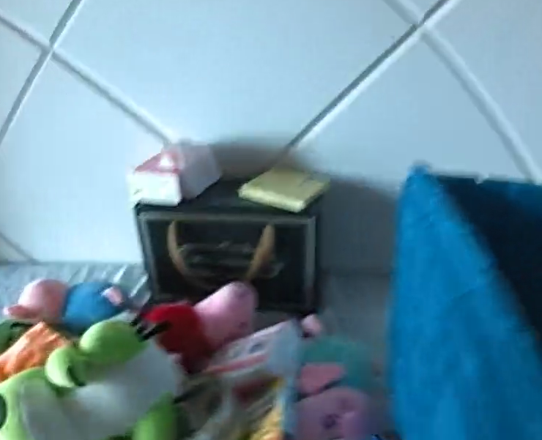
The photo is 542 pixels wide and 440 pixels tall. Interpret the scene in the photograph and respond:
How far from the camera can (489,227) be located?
0.463m

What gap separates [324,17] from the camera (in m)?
0.631

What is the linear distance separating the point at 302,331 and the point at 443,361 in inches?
10.90

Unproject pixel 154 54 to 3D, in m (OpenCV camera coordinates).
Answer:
(-0.172, -0.270, 0.672)

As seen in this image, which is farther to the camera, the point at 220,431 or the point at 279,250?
the point at 279,250

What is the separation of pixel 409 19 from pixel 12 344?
738 millimetres

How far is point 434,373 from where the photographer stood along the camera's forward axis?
323mm

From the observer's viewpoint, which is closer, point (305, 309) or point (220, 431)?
point (220, 431)

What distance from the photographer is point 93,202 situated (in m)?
0.800

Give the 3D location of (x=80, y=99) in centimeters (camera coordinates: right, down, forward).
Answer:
(-31.3, -21.9, 70.9)

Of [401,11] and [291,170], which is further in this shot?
[291,170]

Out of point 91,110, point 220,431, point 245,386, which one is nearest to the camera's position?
point 220,431

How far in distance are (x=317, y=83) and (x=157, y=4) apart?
0.891 feet

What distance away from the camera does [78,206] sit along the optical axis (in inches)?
31.84

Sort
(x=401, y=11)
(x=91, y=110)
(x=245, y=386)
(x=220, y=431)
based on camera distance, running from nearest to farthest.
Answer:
(x=220, y=431), (x=245, y=386), (x=401, y=11), (x=91, y=110)

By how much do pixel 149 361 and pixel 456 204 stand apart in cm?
35.7

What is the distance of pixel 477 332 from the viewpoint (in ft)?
0.849

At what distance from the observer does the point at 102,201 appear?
2.621 ft

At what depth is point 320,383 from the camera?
476 millimetres

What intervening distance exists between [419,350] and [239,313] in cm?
28.1

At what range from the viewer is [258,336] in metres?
0.543

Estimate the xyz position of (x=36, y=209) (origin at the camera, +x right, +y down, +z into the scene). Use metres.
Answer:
(-0.464, -0.033, 0.816)

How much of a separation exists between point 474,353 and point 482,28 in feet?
1.830
